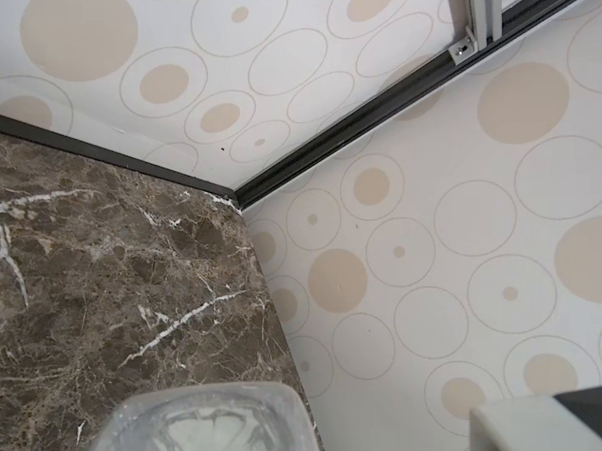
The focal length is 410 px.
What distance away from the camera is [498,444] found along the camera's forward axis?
10.1 centimetres

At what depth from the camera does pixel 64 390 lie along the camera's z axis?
0.962 ft

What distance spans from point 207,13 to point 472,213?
0.45 metres

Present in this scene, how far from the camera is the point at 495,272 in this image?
625mm

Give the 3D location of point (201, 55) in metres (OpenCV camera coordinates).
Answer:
(-0.113, -0.174, 0.456)

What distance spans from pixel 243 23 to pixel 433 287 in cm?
44.2

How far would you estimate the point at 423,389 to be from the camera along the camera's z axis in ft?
2.11

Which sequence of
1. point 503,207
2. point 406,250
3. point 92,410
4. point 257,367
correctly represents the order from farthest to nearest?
point 406,250 > point 503,207 > point 257,367 > point 92,410

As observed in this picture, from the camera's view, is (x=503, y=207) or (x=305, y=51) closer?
(x=305, y=51)

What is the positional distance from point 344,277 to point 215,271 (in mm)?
243

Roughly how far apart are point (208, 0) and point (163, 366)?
13.52 inches

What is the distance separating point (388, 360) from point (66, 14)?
604 mm

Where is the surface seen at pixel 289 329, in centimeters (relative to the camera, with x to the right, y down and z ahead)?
(-2.4, 18.1, 73.7)

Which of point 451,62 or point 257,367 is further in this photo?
point 451,62

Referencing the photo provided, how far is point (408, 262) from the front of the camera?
26.44 inches

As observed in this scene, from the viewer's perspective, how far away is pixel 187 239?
53.7 centimetres

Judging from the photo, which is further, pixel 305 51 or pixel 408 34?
pixel 408 34

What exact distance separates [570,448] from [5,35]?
43.8 centimetres

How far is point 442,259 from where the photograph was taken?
653 mm

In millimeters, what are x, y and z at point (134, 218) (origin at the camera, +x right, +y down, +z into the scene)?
(-199, -8, 459)

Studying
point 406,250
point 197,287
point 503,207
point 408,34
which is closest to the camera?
point 197,287

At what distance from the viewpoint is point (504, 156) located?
0.64 m

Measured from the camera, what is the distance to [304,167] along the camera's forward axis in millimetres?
734
